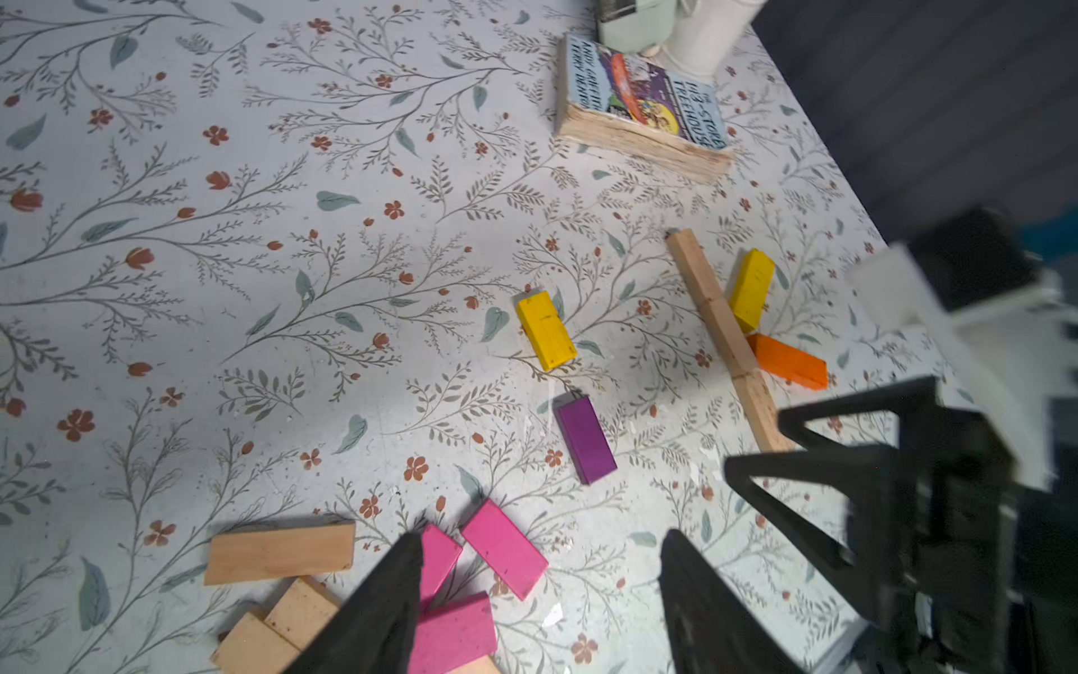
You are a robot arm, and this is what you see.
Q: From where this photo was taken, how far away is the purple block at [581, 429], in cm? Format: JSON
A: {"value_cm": 29.8}
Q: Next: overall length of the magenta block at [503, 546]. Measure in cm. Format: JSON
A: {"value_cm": 6.0}
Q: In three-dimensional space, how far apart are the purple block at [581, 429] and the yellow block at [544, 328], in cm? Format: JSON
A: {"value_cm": 8.2}
